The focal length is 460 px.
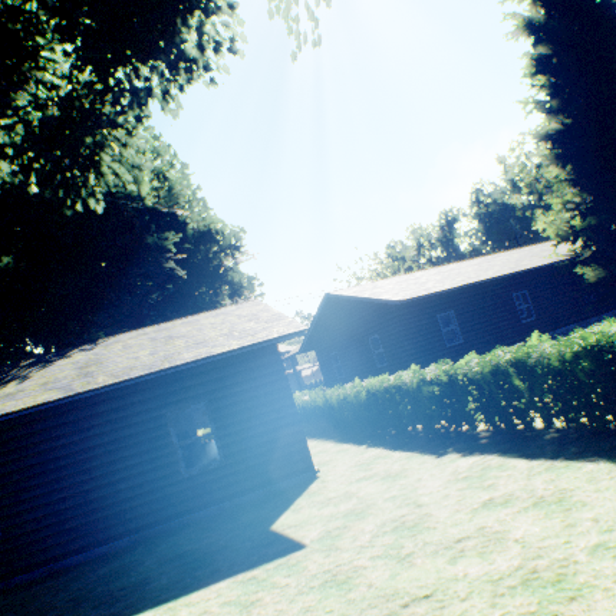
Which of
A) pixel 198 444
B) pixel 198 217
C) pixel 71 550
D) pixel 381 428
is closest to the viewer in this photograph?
pixel 71 550

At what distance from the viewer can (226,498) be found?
10.8 m

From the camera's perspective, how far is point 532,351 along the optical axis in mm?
8738

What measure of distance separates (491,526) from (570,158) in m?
23.8

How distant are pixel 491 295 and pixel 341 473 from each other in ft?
50.9

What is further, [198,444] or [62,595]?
[198,444]

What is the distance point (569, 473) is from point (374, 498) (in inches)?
128

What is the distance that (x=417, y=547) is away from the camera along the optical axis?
219 inches

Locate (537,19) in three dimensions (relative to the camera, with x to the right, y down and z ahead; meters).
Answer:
(11.43, -14.19, 24.03)

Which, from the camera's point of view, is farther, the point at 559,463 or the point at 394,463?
the point at 394,463

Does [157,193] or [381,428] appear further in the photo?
[157,193]

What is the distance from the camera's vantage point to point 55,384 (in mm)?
10751

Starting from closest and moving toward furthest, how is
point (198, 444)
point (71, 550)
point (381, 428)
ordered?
1. point (71, 550)
2. point (381, 428)
3. point (198, 444)

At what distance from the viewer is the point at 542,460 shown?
294 inches

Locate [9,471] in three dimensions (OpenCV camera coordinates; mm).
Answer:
(-6709, 3715, 10096)

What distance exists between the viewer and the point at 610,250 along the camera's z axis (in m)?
24.7

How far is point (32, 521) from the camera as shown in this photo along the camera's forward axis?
9952 mm

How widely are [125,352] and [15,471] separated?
387cm

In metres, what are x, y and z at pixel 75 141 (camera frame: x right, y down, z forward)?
(-4.80, -3.38, 9.83)

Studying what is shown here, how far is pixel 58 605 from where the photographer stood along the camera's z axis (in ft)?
24.8

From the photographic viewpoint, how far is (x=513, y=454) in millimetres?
8277

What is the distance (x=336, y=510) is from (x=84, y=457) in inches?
243

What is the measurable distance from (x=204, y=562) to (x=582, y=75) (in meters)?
25.9
